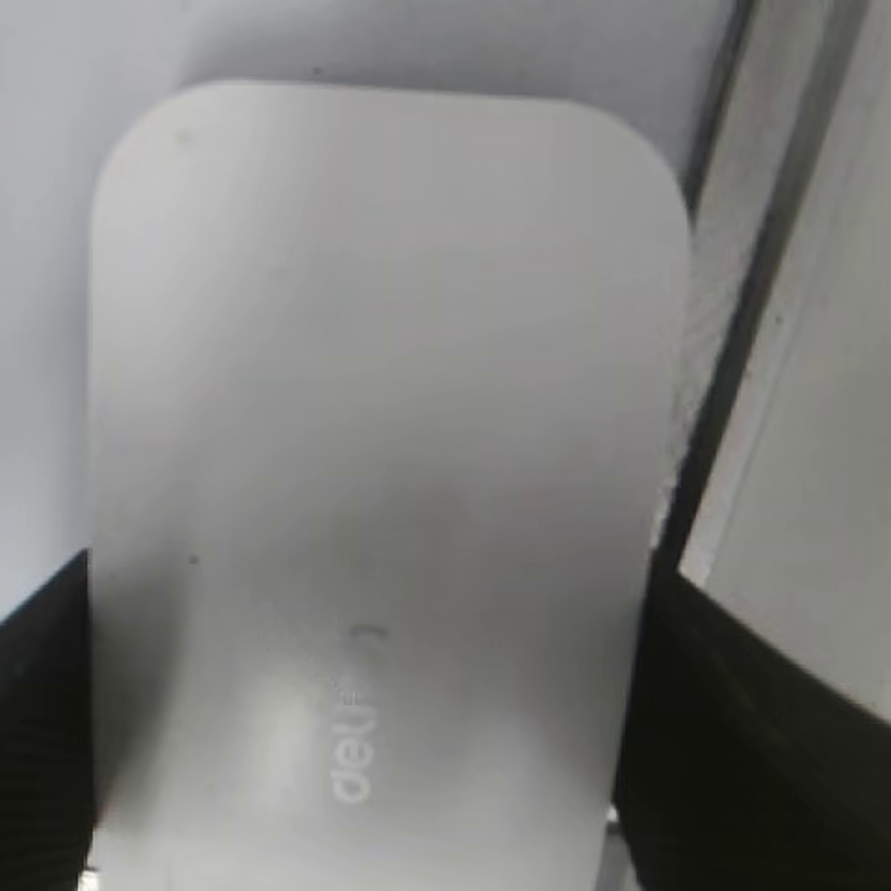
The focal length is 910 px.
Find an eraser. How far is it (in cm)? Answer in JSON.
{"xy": [379, 427], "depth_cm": 9.3}
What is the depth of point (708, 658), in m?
0.09
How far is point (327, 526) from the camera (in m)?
0.10
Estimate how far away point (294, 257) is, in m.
0.09
